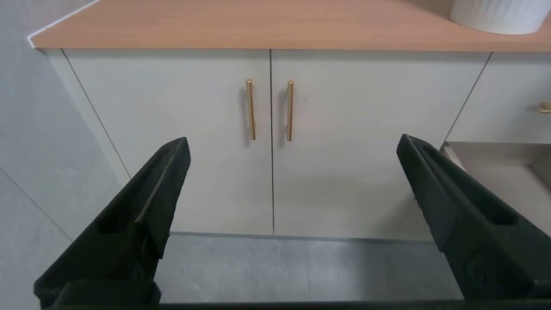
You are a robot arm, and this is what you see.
The direct distance between the surface at (535, 141) and the surface at (30, 113) works out to 44.2 inches.
Comparing the surface at (30, 113) and the surface at (399, 282), the smaller distance from the camera belongs to the surface at (30, 113).
The surface at (525, 158) lies at roughly 33.5 inches from the camera.
The camera sees the surface at (535, 141) at a depth of 26.8 inches.
From the viewpoint of this photo, the surface at (461, 86) is 22.6 inches away.
Seen from the camera, the surface at (238, 284) lies at a depth of 39.9 inches.
